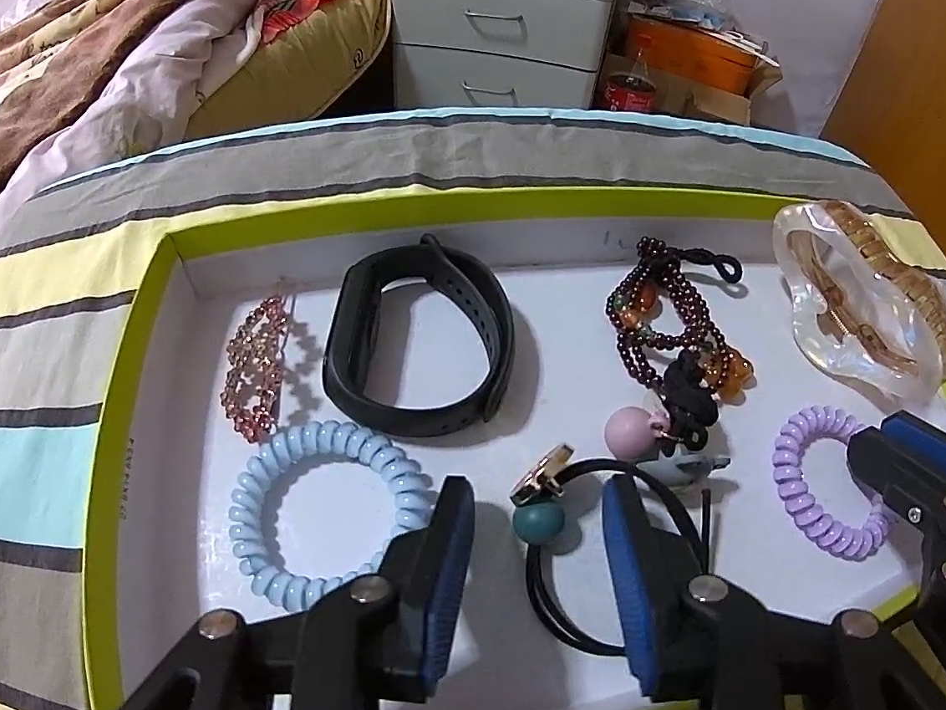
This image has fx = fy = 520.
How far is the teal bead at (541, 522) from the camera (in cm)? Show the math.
True size ≈ 1.3 cm
Opposite edges: (514, 531), (564, 516)
Apparent size = sqrt((564 - 514)^2 + (531 - 516)^2) = 52 px
Distance from the camera = focal length * true size / apparent size = 520 * 1.3 / 52 = 13.0 cm
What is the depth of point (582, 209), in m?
0.17
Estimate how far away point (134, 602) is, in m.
0.09
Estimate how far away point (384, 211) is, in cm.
15.4
